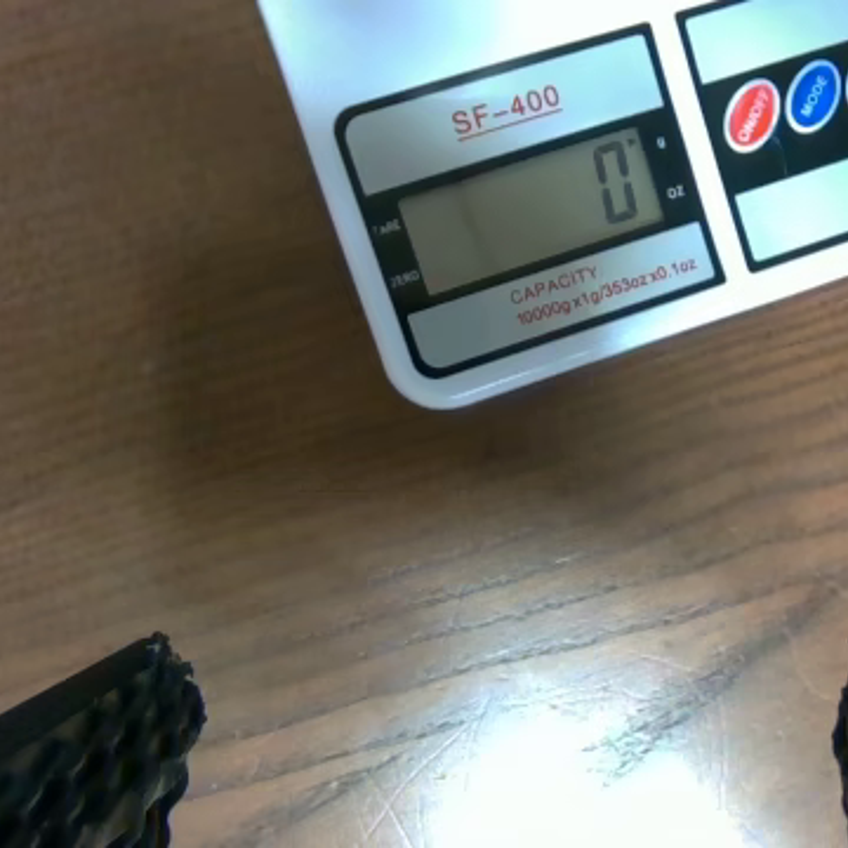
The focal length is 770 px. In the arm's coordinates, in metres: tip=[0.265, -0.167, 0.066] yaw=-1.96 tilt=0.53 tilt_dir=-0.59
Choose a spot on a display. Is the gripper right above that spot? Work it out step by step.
Display: pixel (568, 199)
Going straight down, the gripper lands at: (481, 600)
Offset right in the image ≈ 0.016 m
Offset up in the image ≈ 0.083 m
Image right, in the arm's axes = (cos(yaw), sin(yaw)) = (cos(-1.96), sin(-1.96)) = (-0.379, -0.925)
Image up, in the arm's axes = (-sin(yaw), cos(yaw)) = (0.925, -0.379)
Move = offset right · image right + offset up · image up = 0.016 · (-0.379, -0.925) + 0.083 · (0.925, -0.379) = (0.071, -0.046) m
Target = tip + move = (0.265, -0.167) + (0.071, -0.046) = (0.336, -0.213) m
Distance to move = √(0.071² + (-0.046)²) = 0.085 m
Lined up (within 0.02 m)? 0.085 ≥ 0.02, so no
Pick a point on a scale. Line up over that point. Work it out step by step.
Scale: pixel (608, 168)
Going straight down, the gripper lands at: (481, 600)
Offset right in the image ≈ 0.024 m
Offset up in the image ≈ 0.090 m
Image right, in the arm's axes = (cos(yaw), sin(yaw)) = (cos(-1.96), sin(-1.96)) = (-0.379, -0.925)
Image up, in the arm's axes = (-sin(yaw), cos(yaw)) = (0.925, -0.379)
Move = offset right · image right + offset up · image up = 0.024 · (-0.379, -0.925) + 0.090 · (0.925, -0.379) = (0.074, -0.056) m
Target = tip + move = (0.265, -0.167) + (0.074, -0.056) = (0.339, -0.223) m
Distance to move = √(0.074² + (-0.056)²) = 0.093 m
Lined up already (within 0.02 m)? 0.093 ≥ 0.02, so no
